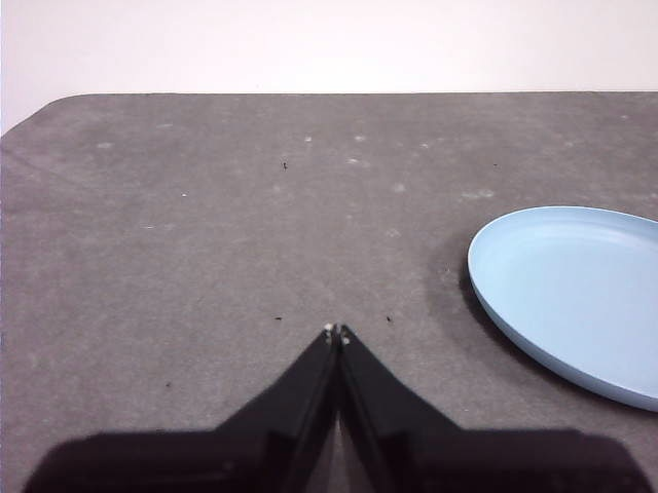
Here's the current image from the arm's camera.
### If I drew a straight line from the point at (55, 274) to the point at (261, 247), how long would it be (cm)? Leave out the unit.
15.2

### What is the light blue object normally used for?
Serving or holding food

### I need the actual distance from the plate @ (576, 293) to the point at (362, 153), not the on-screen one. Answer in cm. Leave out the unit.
30.0

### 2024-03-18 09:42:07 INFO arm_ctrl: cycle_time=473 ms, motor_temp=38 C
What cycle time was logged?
The logged cycle time was 473 ms.

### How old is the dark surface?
I can't tell its age from the photo.

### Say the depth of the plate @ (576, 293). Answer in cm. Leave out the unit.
33.0

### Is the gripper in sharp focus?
No, it's blurry

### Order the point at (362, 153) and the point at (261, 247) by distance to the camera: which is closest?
point at (261, 247)

